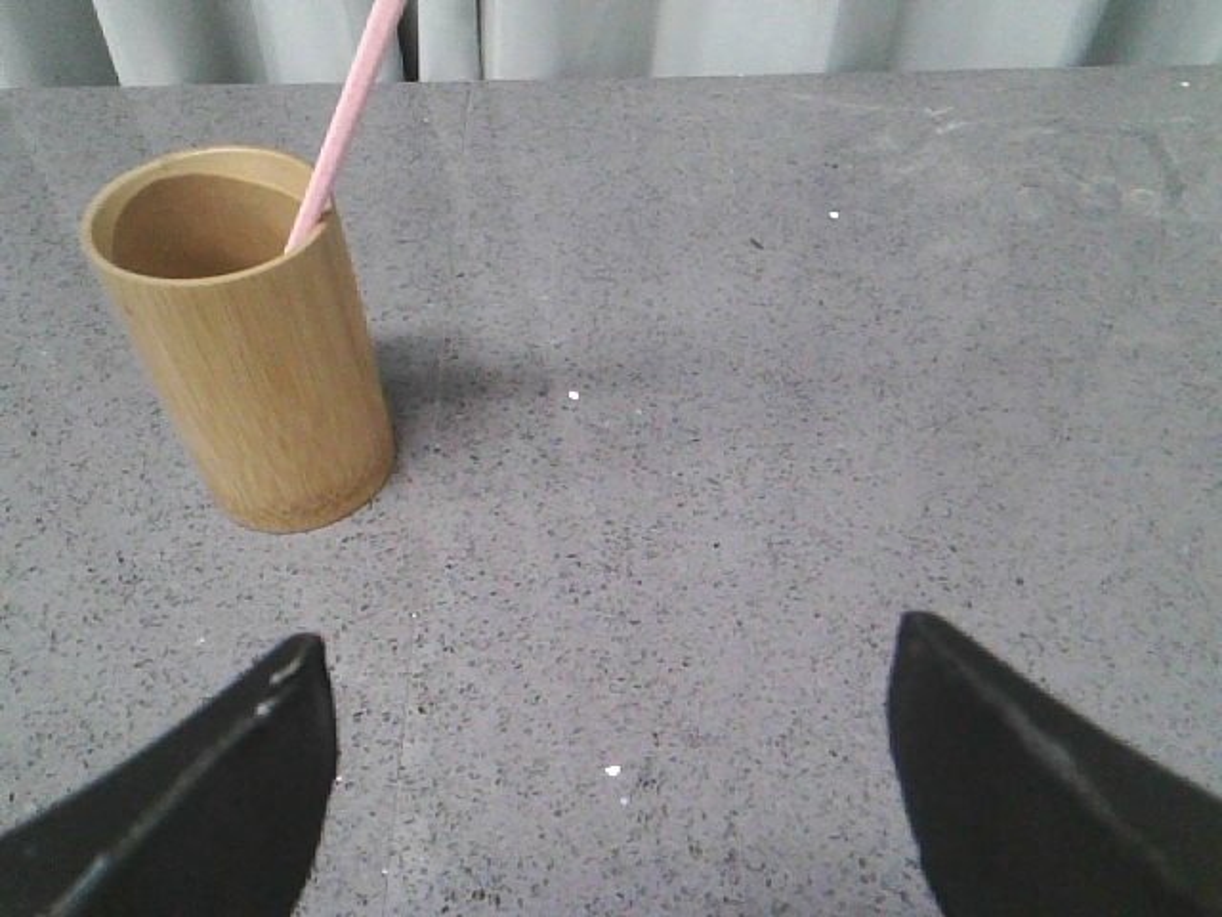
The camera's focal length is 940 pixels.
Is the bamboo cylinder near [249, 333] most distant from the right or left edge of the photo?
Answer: right
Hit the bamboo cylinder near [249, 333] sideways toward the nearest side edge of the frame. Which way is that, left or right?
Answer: left
